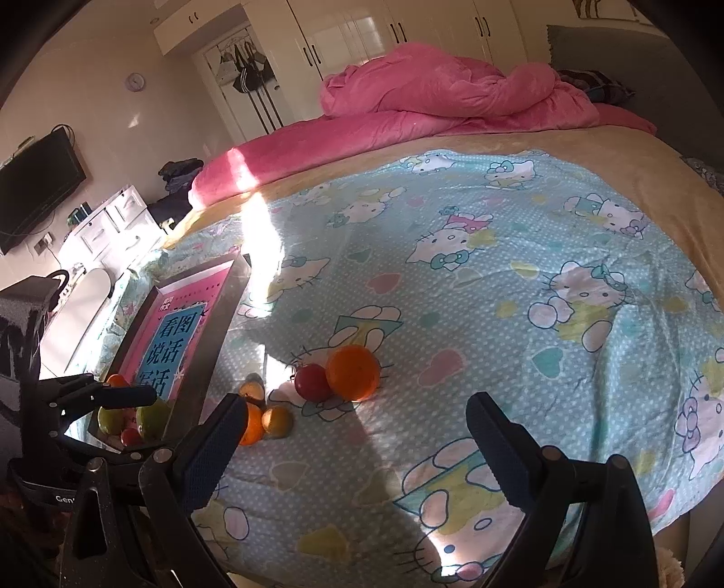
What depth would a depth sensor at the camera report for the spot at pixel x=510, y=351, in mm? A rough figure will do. 182
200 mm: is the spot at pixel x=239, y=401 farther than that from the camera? No
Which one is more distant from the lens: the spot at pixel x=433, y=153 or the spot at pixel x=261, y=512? spot at pixel x=433, y=153
